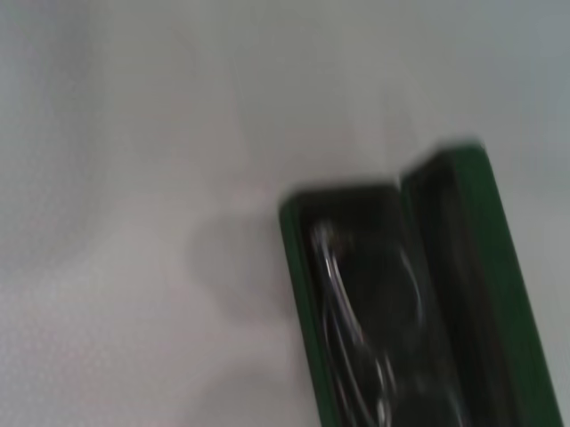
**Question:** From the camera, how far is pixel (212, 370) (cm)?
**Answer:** 23.7 centimeters

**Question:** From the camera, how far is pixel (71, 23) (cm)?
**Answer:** 24.9 centimeters

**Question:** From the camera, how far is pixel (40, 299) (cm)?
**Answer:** 21.8 centimeters

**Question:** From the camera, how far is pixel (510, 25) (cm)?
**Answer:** 35.8 centimeters

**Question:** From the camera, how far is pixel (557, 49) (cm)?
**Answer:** 37.0 centimeters

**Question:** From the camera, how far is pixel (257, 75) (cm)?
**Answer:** 28.0 centimeters

